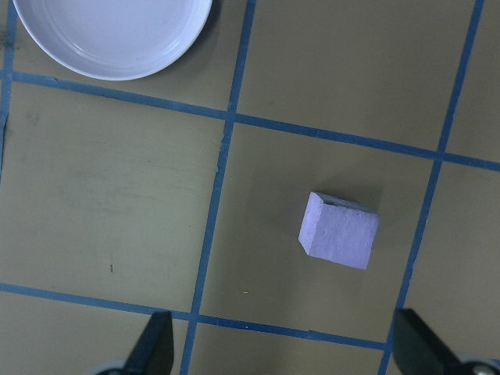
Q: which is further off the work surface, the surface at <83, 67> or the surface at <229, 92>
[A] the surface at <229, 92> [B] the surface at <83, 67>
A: B
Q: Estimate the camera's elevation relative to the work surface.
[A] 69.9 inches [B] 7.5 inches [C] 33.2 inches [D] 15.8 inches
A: D
